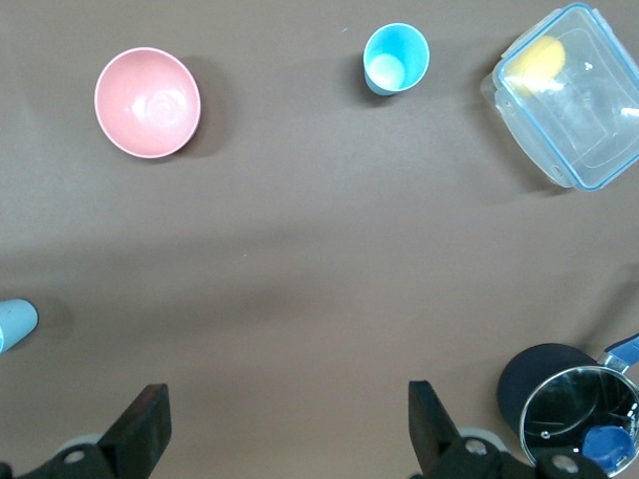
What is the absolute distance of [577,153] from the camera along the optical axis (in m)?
0.511

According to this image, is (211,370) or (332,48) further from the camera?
(211,370)

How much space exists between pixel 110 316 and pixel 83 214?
157 millimetres

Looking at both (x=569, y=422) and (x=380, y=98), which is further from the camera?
(x=569, y=422)

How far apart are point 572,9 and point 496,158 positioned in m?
0.191

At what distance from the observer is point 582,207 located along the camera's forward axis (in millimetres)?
575

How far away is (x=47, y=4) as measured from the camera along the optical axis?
1.774 feet

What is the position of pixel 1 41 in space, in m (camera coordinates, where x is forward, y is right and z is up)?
(0.548, -0.434, 0.271)

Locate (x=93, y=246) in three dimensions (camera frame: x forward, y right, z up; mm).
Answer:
(591, -332, -11)

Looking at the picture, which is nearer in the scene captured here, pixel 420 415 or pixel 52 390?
pixel 420 415

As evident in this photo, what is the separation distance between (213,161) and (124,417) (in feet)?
1.593

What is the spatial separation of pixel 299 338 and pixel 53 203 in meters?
0.408

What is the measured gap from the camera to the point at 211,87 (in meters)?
0.555

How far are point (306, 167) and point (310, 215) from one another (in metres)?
0.068

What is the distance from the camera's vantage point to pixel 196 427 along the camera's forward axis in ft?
2.085

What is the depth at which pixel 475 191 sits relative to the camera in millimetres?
574

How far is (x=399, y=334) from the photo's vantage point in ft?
1.993

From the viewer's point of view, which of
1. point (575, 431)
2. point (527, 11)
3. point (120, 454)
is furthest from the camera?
point (575, 431)

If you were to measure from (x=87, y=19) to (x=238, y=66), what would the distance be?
213 millimetres

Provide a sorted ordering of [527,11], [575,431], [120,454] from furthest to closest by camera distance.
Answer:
1. [575,431]
2. [527,11]
3. [120,454]

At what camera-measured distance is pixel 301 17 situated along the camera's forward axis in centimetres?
54.0

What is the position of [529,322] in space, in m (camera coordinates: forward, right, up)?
(0.603, 0.314, -0.124)

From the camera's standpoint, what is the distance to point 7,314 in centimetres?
54.6
